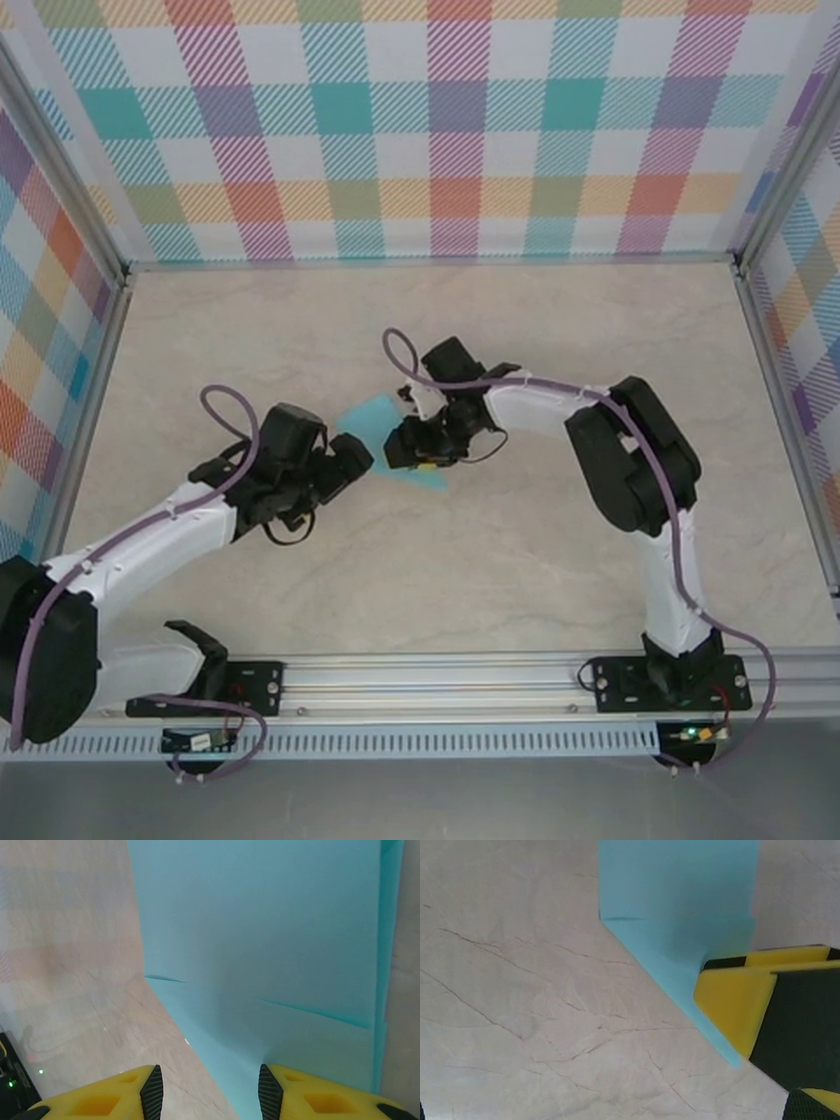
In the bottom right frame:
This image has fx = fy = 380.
jaw tips to the sheet at (681, 861) forward along the gripper's axis ... 12.5 centimeters
L/R of the sheet at (681, 861) w.r.t. gripper ... right
